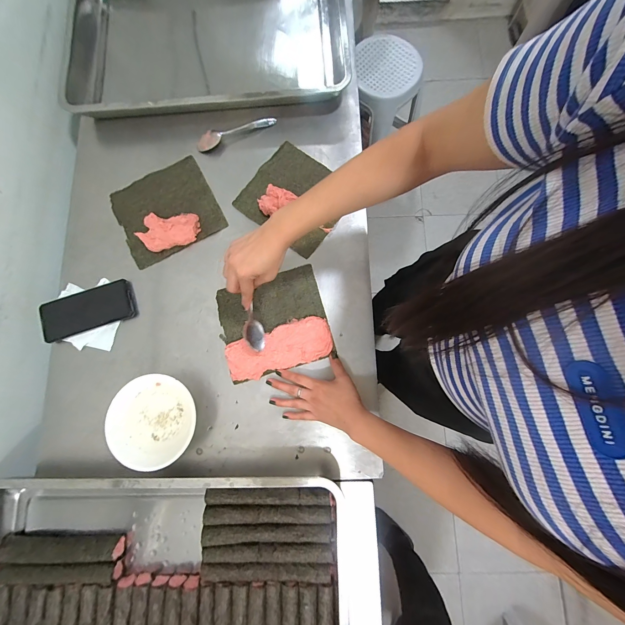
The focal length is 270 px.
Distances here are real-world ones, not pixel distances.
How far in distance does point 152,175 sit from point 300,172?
0.303 m

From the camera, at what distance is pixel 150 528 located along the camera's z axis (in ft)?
1.517

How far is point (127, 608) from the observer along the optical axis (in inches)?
16.52

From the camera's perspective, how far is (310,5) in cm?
64.0

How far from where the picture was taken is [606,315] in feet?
0.448

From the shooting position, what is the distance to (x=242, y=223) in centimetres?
55.1

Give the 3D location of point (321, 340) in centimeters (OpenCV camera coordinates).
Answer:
(1.7, 5.1, 49.9)

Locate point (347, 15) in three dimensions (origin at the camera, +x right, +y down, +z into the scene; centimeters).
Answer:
(8.2, -68.4, 63.1)

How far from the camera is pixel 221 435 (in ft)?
1.581

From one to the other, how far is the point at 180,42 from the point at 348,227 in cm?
89.3

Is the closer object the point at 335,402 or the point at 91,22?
the point at 335,402

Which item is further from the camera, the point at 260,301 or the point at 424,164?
the point at 260,301

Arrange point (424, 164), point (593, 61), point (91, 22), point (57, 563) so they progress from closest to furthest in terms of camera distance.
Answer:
1. point (593, 61)
2. point (424, 164)
3. point (57, 563)
4. point (91, 22)

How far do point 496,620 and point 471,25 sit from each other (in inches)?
118.14

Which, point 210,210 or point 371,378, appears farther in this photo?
point 210,210

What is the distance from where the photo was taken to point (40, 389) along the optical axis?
1.717ft

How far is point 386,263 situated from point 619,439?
1277mm

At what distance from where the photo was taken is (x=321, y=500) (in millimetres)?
433

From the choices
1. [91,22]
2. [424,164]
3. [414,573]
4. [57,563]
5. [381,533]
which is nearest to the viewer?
[424,164]

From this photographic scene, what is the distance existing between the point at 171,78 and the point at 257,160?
0.749 m

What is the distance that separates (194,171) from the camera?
56.5 centimetres

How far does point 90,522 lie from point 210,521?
0.228m

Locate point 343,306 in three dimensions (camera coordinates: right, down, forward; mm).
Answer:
(59, -12, 513)
